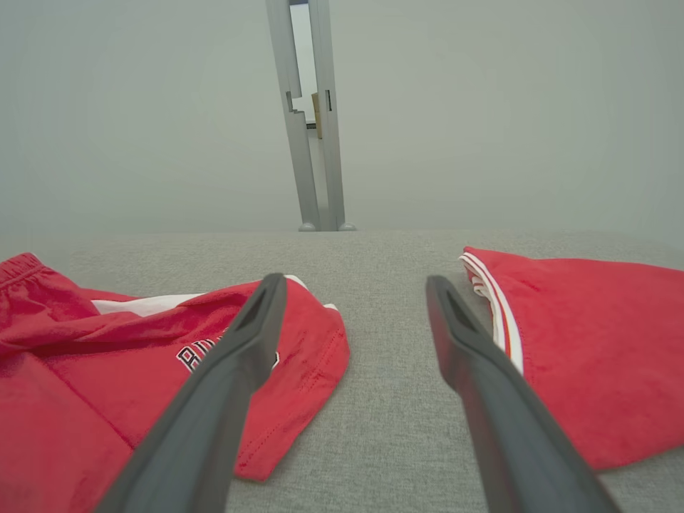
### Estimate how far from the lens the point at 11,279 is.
approximately 25.2 cm

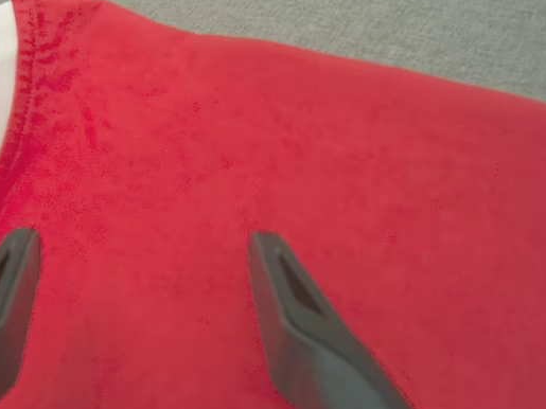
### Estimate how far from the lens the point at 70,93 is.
approximately 16.0 cm

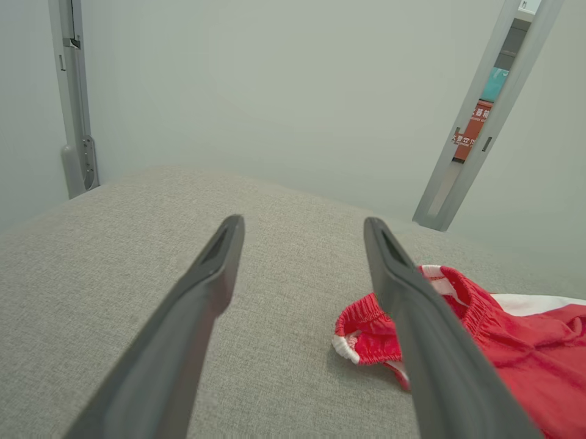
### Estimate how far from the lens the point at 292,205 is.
approximately 45.3 cm

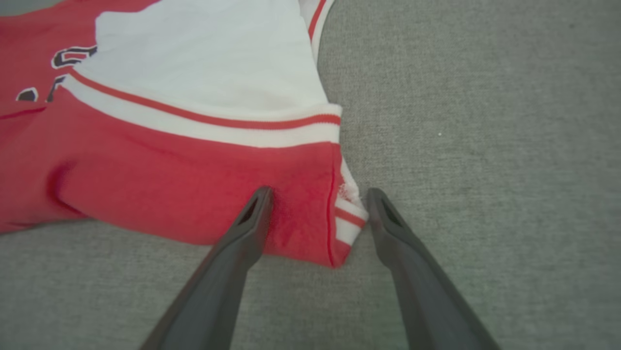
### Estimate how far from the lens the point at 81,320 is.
approximately 10.0 cm

